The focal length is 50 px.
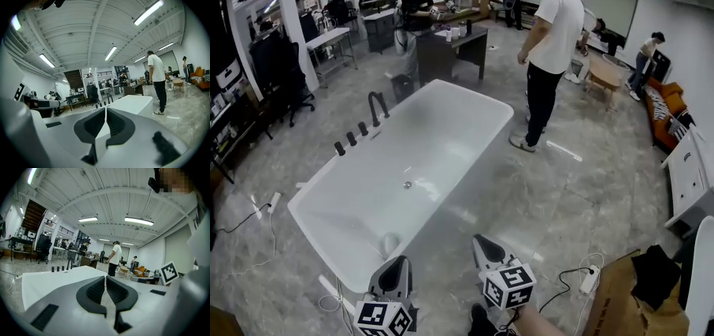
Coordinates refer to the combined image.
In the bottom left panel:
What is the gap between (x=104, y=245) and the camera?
210.14 inches

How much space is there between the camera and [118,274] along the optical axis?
2.876 m

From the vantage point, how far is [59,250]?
2.439 metres

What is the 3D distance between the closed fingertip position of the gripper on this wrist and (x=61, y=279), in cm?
87.0

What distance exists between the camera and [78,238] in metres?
5.329

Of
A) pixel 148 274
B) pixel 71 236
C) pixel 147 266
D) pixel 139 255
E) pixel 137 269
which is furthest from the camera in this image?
pixel 71 236

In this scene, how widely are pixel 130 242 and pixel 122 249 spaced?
1005mm

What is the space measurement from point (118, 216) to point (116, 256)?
74.48 inches

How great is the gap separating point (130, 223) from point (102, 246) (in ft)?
11.480

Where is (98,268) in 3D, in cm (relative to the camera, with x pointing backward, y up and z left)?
(-355.3, -122.9, 41.8)

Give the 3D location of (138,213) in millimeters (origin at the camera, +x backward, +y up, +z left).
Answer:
(-1454, 1535, -1376)

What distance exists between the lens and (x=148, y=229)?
2.086 meters

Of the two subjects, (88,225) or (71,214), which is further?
(88,225)

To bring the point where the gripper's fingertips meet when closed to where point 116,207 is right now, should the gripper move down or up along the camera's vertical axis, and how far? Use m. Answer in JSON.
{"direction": "up", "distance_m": 1.795}

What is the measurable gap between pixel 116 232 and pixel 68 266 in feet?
12.304

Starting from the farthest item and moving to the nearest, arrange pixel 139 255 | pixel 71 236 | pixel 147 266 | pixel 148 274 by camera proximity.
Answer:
pixel 71 236 → pixel 139 255 → pixel 147 266 → pixel 148 274

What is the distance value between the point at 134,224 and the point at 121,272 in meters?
3.305

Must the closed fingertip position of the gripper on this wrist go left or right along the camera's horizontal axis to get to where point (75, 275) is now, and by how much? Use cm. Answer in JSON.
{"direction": "left", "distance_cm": 56.1}

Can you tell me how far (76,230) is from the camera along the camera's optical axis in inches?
207.29

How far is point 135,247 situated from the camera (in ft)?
15.798

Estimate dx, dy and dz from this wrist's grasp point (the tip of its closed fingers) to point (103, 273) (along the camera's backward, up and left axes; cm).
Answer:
(-114.6, -53.8, 3.6)

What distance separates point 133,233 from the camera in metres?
3.075

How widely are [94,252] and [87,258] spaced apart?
3.476m

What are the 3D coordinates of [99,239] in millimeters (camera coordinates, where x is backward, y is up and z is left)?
(-5147, 1307, 529)

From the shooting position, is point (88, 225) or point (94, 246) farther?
point (94, 246)

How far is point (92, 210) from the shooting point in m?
1.908

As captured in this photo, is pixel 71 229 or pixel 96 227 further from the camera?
pixel 71 229
